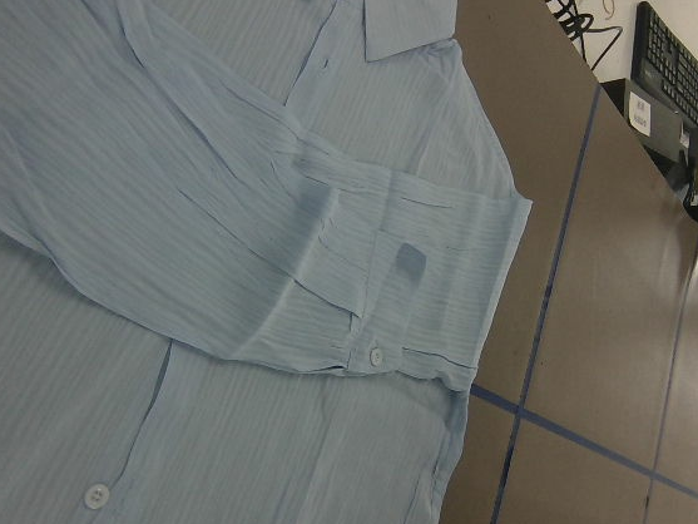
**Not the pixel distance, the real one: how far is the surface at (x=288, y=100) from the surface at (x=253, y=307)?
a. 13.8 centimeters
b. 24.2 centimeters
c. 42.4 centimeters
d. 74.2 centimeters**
a

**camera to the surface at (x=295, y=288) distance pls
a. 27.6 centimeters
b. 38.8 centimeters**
b

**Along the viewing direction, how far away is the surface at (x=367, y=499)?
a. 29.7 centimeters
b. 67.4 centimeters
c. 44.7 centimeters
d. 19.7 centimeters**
c

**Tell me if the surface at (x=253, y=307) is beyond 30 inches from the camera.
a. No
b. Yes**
a

